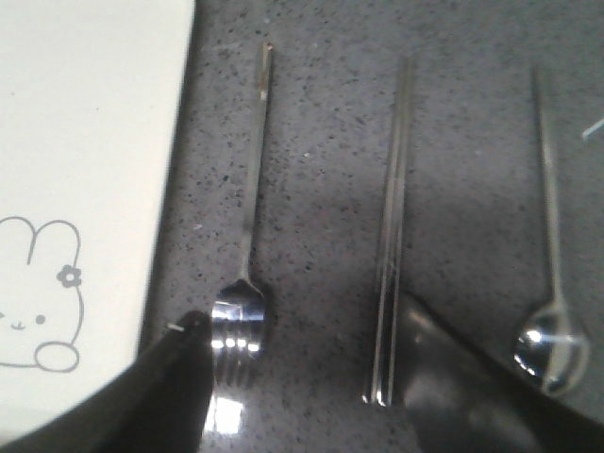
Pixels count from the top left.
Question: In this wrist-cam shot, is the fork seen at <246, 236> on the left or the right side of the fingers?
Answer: Left

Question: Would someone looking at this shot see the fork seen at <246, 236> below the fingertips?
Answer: No

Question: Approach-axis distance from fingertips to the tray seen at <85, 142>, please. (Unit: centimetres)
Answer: Approximately 14.9 cm

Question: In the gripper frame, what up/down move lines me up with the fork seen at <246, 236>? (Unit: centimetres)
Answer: 2.5 cm down

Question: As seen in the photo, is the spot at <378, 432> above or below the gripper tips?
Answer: Below

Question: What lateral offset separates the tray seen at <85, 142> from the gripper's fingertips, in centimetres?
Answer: 11.8 cm to the left

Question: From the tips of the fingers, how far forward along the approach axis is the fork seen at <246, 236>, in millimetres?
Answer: Approximately 127 mm

